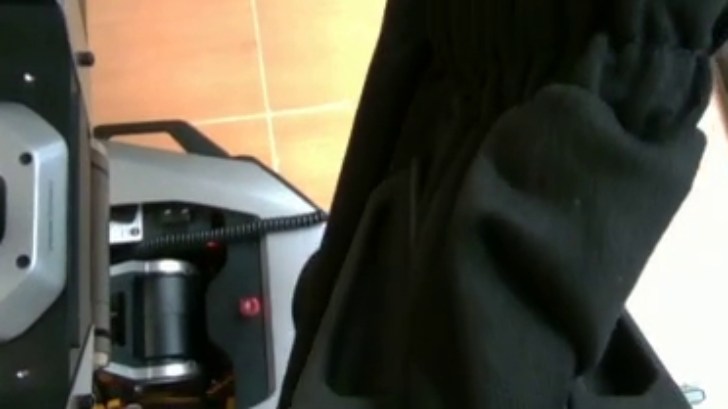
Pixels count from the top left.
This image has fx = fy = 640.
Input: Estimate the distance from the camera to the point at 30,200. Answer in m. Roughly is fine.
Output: 0.38 m
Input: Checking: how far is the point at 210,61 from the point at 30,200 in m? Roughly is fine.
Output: 0.89 m
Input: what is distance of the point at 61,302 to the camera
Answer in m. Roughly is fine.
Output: 0.37 m
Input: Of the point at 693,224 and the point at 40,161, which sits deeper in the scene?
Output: The point at 693,224
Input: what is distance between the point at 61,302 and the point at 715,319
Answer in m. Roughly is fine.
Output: 1.11 m
